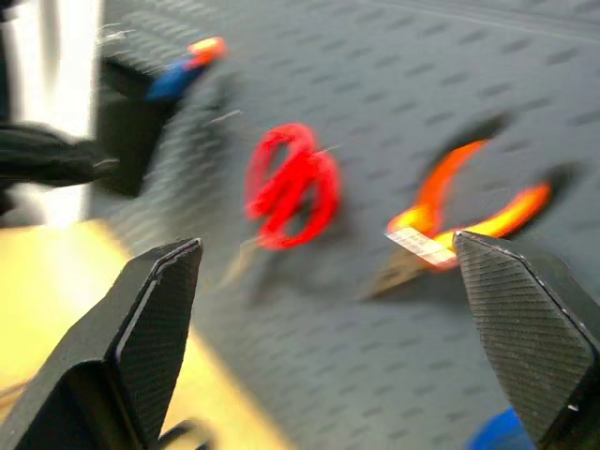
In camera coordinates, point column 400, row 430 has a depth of 0.284 m.
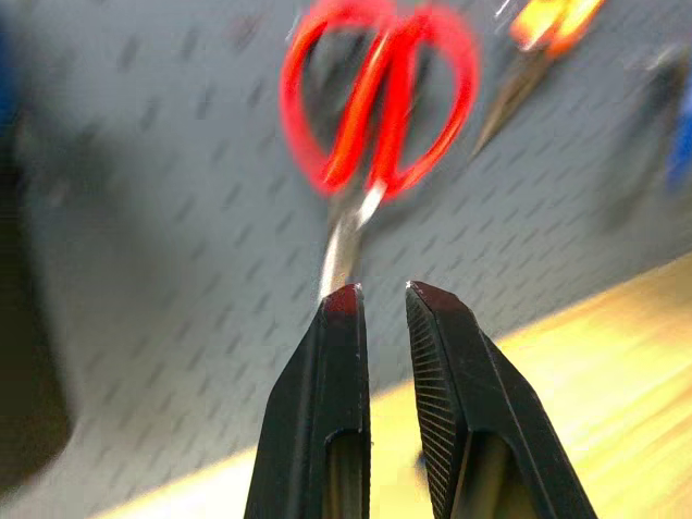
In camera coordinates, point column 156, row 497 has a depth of 0.309 m.
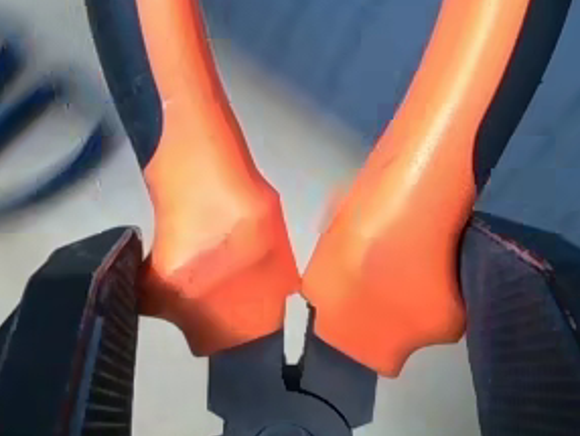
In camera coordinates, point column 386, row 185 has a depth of 0.095 m.
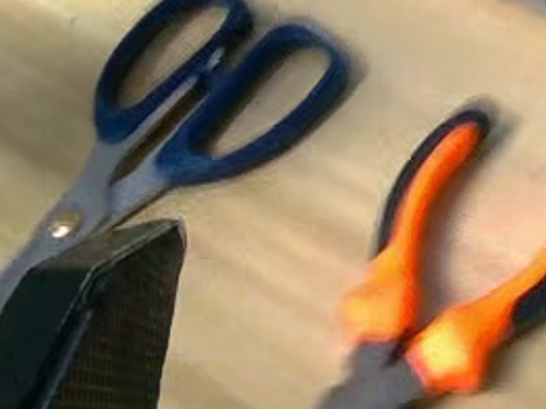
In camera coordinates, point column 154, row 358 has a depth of 0.095 m.
